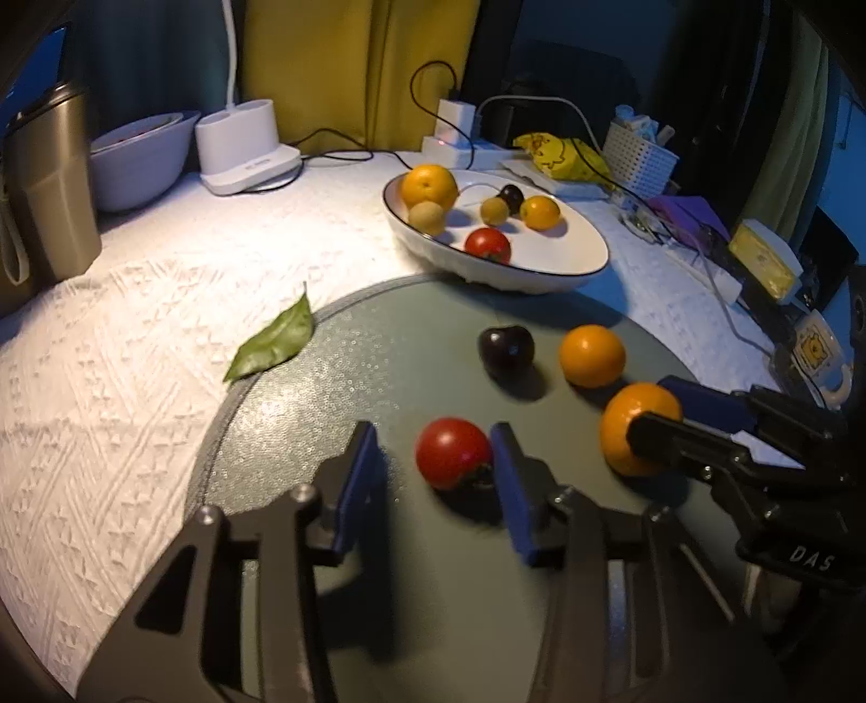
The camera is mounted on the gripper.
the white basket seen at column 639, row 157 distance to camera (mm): 363
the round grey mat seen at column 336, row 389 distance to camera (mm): 142
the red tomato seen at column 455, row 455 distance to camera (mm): 107
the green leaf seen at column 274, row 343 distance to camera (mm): 150
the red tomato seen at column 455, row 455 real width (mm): 27
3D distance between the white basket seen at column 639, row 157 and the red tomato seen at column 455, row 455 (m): 0.515
